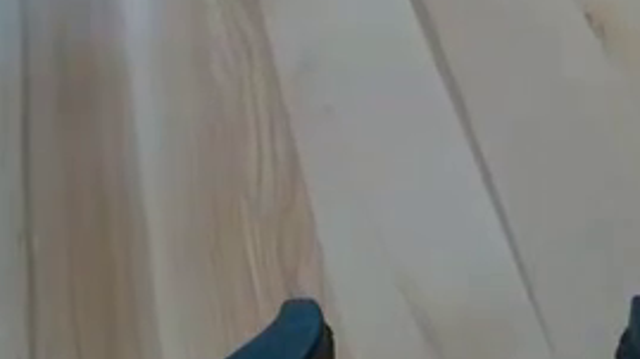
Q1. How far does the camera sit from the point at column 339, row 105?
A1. 21.7 cm

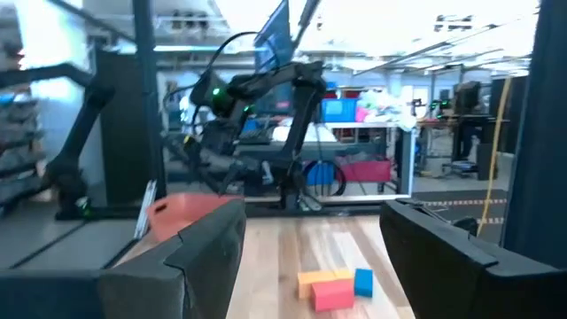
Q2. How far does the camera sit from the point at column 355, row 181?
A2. 324.9 cm

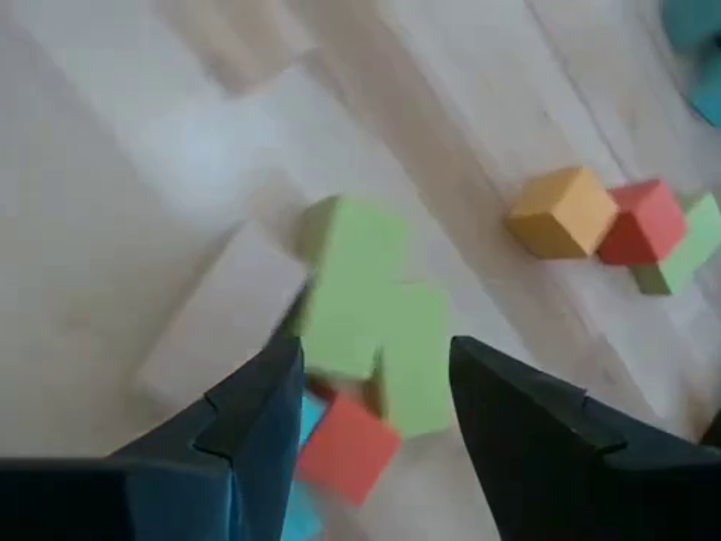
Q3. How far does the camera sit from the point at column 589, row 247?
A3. 21.6 cm

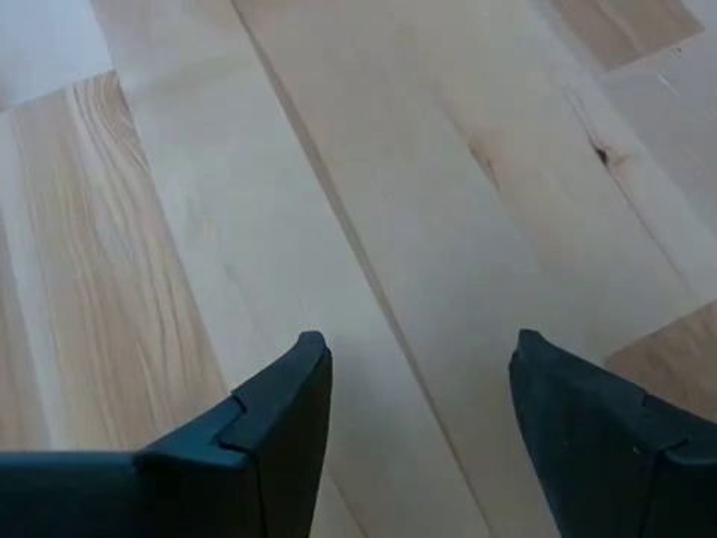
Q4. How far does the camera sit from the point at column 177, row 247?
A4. 13.6 cm

